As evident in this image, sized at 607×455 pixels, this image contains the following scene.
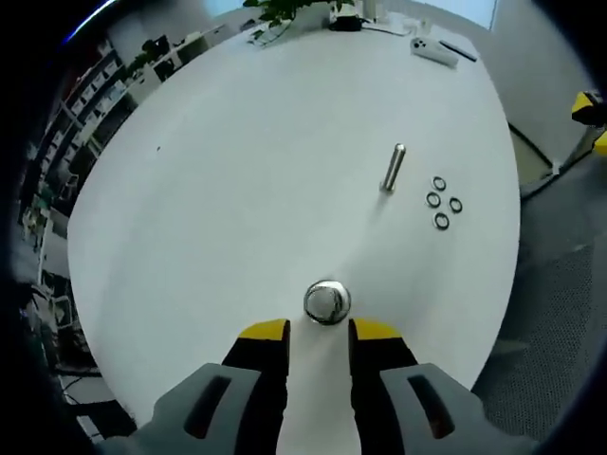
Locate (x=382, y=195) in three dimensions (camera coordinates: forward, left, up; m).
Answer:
(0.196, -0.067, 0.036)

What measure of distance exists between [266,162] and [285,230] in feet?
0.30

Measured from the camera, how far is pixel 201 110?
0.989 ft

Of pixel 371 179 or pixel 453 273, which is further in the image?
pixel 371 179

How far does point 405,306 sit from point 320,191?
5.52 inches

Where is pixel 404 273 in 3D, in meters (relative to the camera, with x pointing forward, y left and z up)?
(0.168, -0.079, -0.038)

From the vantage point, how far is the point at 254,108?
271 mm

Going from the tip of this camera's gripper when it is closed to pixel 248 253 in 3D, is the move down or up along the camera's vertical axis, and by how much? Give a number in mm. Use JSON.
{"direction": "up", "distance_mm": 29}

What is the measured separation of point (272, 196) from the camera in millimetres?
208

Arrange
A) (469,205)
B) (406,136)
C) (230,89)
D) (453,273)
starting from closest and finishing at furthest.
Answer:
(453,273)
(469,205)
(406,136)
(230,89)

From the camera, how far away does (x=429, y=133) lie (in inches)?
8.72

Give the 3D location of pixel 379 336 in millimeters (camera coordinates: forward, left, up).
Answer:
(82, -29, -49)

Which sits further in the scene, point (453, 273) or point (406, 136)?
point (406, 136)

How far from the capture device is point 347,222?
0.19 m

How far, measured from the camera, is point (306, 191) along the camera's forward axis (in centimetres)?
20.6

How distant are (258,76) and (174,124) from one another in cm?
20.7

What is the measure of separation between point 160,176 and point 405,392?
0.38m

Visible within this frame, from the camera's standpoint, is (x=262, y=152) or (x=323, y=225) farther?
(x=262, y=152)

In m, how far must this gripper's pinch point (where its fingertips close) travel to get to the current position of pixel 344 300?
0.05

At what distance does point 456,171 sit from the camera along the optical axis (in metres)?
0.20

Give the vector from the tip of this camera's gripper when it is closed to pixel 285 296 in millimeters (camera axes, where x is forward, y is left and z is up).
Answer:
(48, 25, -8)

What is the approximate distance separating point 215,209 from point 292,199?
93mm

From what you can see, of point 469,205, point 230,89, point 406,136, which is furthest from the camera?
point 230,89

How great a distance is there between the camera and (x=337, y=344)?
15.4 cm

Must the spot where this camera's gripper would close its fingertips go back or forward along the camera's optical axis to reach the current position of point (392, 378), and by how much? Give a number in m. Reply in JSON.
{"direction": "back", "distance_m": 0.071}

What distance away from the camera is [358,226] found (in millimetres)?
188

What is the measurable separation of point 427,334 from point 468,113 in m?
0.36
